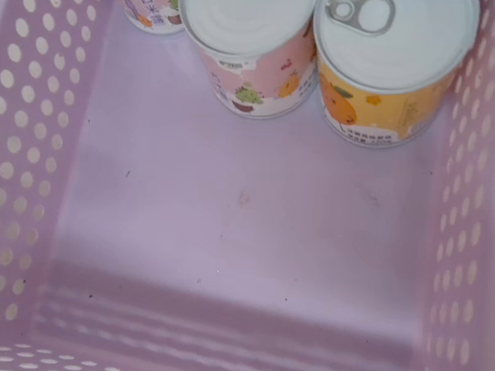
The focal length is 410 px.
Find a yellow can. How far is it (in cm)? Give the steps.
Location: (399, 0)
Opposite edges: (318, 4), (453, 77)
Apparent size = sqrt((453 - 318)^2 + (77 - 4)^2) = 153 px
Real size: about 7.6 cm
Depth = focal length * real size / apparent size = 410 * 7.6 / 153 = 20.4 cm
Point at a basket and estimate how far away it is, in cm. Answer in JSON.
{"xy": [211, 289], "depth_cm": 25.2}
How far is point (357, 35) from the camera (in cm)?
20.6
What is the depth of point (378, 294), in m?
0.235
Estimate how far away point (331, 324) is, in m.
0.236
